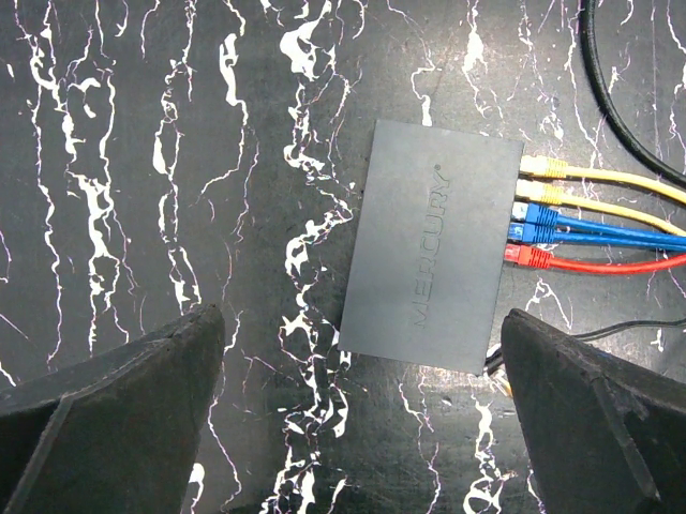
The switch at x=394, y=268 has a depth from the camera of 0.309 meters.
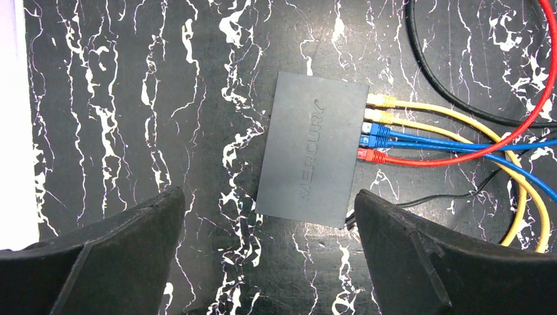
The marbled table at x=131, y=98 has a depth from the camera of 0.343 meters.
